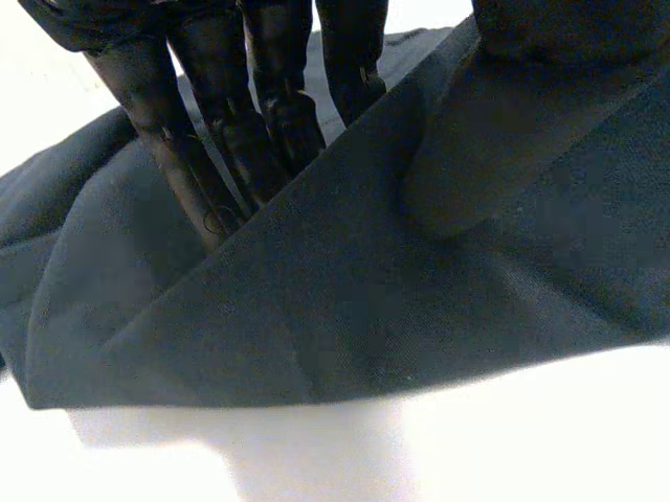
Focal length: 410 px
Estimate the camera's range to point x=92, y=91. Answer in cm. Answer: 64 cm
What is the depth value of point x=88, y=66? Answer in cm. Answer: 63 cm
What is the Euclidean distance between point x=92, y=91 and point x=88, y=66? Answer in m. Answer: 0.04 m
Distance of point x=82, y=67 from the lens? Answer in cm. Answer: 62 cm
